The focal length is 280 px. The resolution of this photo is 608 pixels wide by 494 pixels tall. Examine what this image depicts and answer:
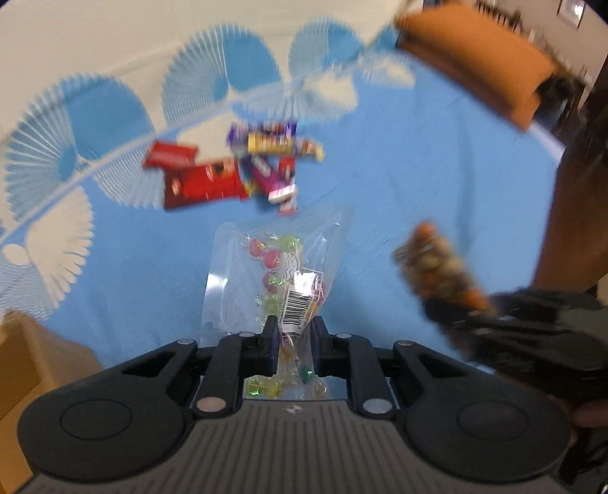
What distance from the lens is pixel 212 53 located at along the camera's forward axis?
39.9 centimetres

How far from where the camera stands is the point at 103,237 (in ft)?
1.059

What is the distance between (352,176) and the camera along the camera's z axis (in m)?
0.412

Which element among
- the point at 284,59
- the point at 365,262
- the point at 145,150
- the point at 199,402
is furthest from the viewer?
the point at 284,59

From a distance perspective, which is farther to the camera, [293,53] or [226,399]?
[293,53]

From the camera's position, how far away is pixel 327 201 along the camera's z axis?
15.10 inches

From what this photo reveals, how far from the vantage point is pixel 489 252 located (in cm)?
35.6

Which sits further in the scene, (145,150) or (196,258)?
(145,150)

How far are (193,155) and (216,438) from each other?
427 mm

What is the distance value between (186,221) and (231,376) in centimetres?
31.3

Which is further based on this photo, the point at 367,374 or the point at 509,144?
the point at 509,144

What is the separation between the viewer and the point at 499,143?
53.4 cm

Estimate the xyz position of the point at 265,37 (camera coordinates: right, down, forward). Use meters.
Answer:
(-0.064, -0.444, 0.452)

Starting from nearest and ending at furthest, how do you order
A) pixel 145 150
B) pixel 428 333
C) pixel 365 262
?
pixel 428 333 → pixel 365 262 → pixel 145 150

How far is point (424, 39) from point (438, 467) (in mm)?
1056

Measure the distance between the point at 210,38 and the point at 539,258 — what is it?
70.5 cm

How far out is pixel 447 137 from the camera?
504mm

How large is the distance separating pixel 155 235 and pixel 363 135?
1.257 feet

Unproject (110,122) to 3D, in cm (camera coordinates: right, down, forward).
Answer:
(-28.9, -20.3, 33.2)

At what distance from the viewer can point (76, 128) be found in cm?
29.3

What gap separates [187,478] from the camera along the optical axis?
0.036 metres

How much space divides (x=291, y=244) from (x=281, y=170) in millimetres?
269

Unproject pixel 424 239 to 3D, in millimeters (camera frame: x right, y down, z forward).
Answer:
(97, -11, 199)
